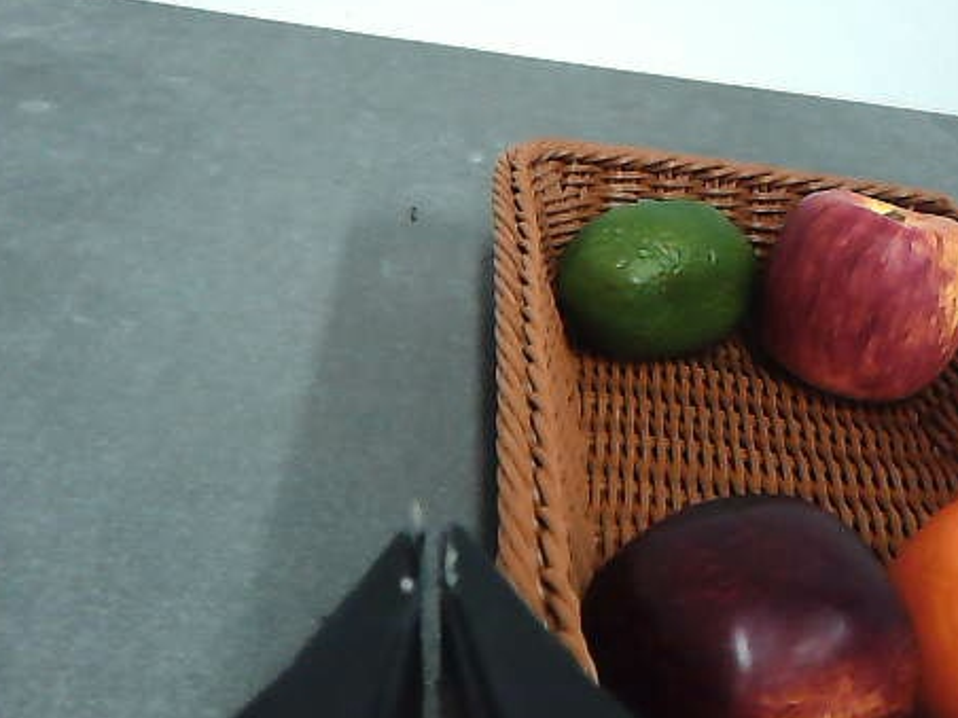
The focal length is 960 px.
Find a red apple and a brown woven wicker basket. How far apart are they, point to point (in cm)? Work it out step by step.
Red apple: at (872, 286), depth ≈ 32.4 cm
Brown woven wicker basket: at (609, 445), depth ≈ 32.0 cm
Offset across the image ≈ 10.3 cm
Depth offset = 32.4 − 32.0 = 0.4 cm
Straight-line distance = √(offset across the image² + depth offset²) = √(10.3² + 0.4²) = 10.3 cm
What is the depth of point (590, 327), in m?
0.35
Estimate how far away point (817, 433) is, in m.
0.34
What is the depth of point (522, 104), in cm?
63.6
